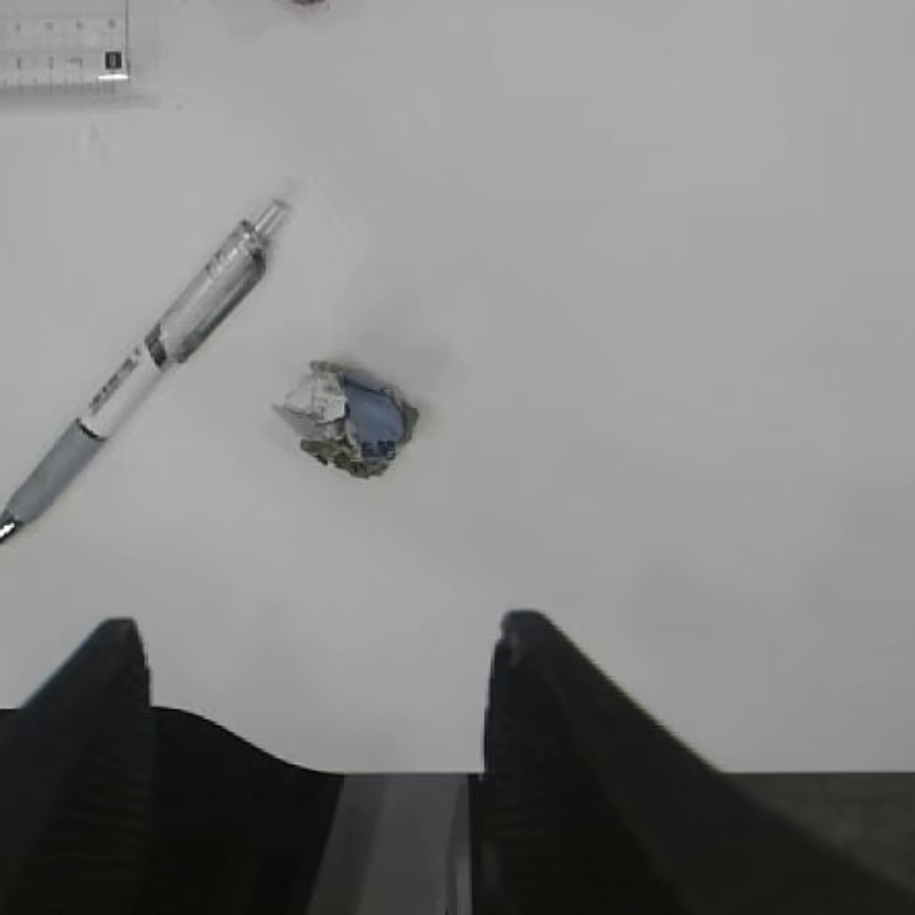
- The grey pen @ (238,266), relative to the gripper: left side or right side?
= left
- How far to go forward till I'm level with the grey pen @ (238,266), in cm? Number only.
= 20.5
